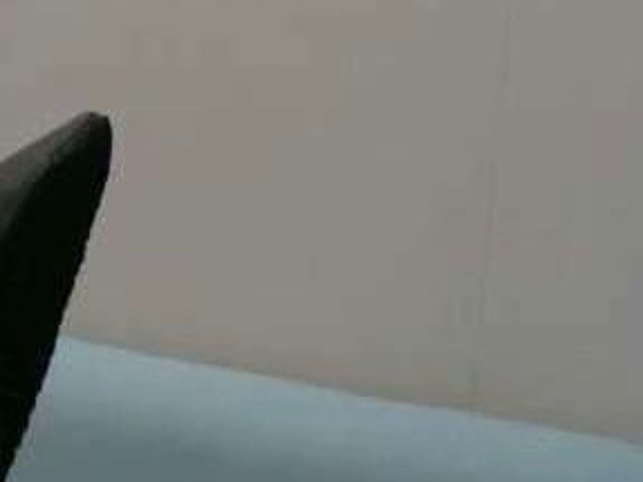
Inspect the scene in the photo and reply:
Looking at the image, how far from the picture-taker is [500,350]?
2.624 feet

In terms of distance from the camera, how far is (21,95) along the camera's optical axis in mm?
811

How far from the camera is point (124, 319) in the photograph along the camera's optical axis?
83.0 centimetres

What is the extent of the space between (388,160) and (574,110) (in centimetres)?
20.2

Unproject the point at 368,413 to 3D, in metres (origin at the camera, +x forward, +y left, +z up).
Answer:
(0.718, -0.046, -0.124)

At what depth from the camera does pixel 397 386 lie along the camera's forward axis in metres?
0.813

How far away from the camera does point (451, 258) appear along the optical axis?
794mm

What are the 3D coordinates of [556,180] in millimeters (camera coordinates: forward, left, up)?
(775, -253, 49)

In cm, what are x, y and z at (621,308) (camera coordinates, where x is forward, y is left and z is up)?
(78.2, -32.3, -5.3)

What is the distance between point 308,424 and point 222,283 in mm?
176

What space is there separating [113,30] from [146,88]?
6.1 centimetres

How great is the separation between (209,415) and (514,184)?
0.364 metres

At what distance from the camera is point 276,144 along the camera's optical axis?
2.611ft

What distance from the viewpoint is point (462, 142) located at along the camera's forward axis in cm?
78.0

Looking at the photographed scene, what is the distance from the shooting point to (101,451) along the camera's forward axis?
70.7cm

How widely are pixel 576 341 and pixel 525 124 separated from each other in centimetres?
18.5

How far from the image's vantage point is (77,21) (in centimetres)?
79.7

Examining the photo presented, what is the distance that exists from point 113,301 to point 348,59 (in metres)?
0.333
